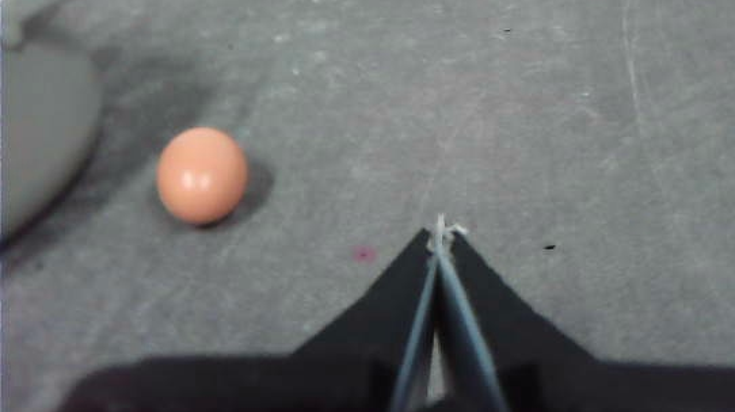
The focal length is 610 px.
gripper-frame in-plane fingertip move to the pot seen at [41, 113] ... 196 mm to the left; 31 mm down.
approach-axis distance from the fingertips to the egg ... 154 mm.
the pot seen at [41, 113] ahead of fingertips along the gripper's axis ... 167 mm.
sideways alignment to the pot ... 196 mm to the left.
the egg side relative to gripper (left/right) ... Left.
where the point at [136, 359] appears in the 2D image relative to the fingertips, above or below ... Below.
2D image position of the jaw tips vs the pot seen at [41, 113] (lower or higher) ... Lower.
